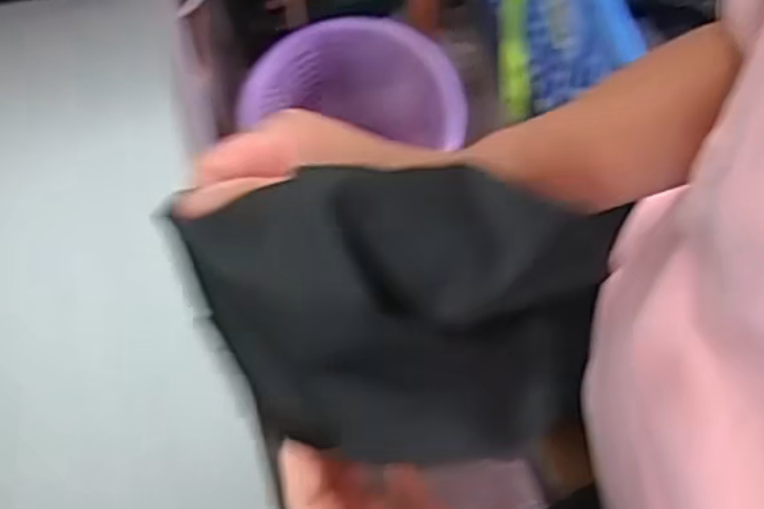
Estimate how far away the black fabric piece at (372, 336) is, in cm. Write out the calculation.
Endpoints: (168, 215), (629, 212)
Real size: about 16.3 cm
Size in the image = sqrt((629 - 168)^2 + (215 - 212)^2) = 461 px
Focal length: about 810 px
Depth = focal length * real size / size in the image = 810 * 16.3 / 461 = 28.6 cm
